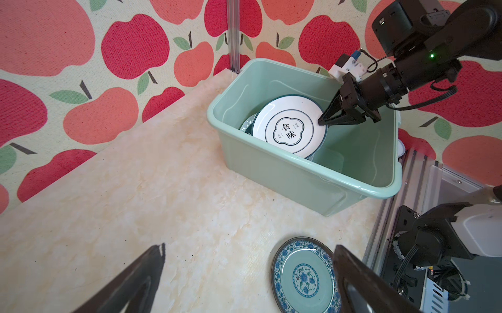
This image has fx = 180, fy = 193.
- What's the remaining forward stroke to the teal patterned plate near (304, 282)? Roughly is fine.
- 14 cm.
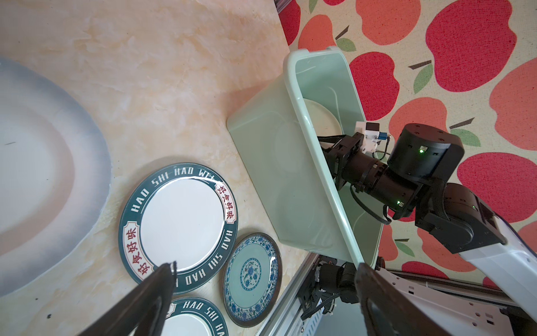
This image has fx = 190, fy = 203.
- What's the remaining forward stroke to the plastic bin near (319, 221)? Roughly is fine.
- 19 cm.
